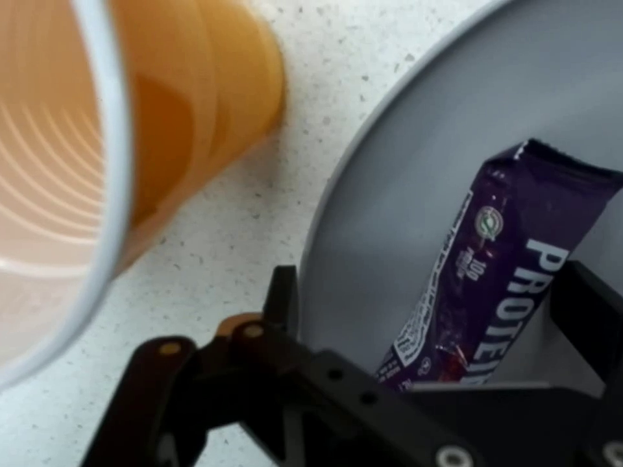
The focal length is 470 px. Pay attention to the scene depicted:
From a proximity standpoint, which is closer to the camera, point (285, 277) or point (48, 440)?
point (285, 277)

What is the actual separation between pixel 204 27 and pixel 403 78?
7.5 cm

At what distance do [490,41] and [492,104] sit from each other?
0.019 m

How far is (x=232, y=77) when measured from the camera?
110 millimetres

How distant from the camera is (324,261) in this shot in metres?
0.176

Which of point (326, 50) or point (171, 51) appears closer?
point (171, 51)

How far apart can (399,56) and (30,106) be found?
0.365ft

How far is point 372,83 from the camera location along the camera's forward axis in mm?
159

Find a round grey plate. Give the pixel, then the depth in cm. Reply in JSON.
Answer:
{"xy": [364, 260], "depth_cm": 17.5}

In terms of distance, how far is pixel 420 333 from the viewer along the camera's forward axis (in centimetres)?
16.8

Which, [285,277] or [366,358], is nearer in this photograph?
[285,277]

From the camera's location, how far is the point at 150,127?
6.3 cm

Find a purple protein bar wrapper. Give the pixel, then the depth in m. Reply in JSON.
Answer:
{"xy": [487, 285], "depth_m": 0.141}

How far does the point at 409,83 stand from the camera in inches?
5.82

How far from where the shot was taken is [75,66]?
0.148 m

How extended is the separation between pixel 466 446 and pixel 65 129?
0.136m

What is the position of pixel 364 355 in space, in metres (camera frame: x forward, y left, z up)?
(0.187, -0.021, -0.048)

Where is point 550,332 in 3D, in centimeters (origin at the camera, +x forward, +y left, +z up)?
(16.9, -8.7, -3.6)

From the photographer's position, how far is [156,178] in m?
0.069
